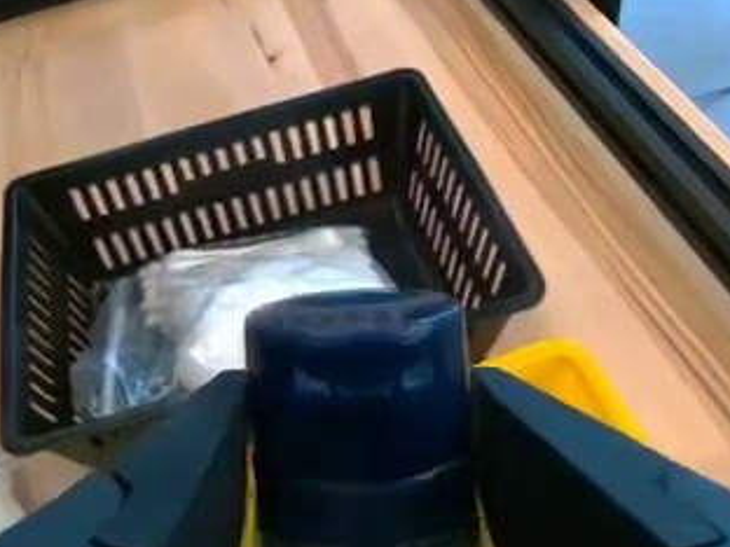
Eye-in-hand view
Prompt: please estimate depth for the dark blue tube seen at column 349, row 457
(A) 9 centimetres
(B) 32 centimetres
(C) 17 centimetres
(D) 61 centimetres
Response: (A) 9 centimetres

Prompt: please estimate depth for the black bin seen at column 263, row 253
(A) 26 centimetres
(B) 17 centimetres
Response: (A) 26 centimetres

Prompt: please estimate depth for pixel column 574, row 216
(A) 30 centimetres
(B) 15 centimetres
Response: (A) 30 centimetres

Prompt: please estimate depth for pixel column 181, row 365
(A) 45 centimetres
(B) 196 centimetres
(C) 22 centimetres
(D) 94 centimetres
Response: (C) 22 centimetres

Prompt: please estimate depth for pixel column 469, row 120
(A) 125 centimetres
(B) 18 centimetres
(C) 34 centimetres
(D) 65 centimetres
Response: (C) 34 centimetres

Prompt: please estimate depth for pixel column 663, row 449
(A) 8 centimetres
(B) 14 centimetres
(C) 5 centimetres
(D) 24 centimetres
Response: (D) 24 centimetres

Prompt: how far between the black bin seen at column 263, row 253 and the dark blue tube seen at column 349, row 457
(A) 9 centimetres
(B) 61 centimetres
(C) 18 centimetres
(D) 33 centimetres
Response: (C) 18 centimetres

Prompt: Determine whether pixel column 551, row 344 is positioned farther from the camera than pixel column 197, row 452.
(A) Yes
(B) No
Response: (A) Yes

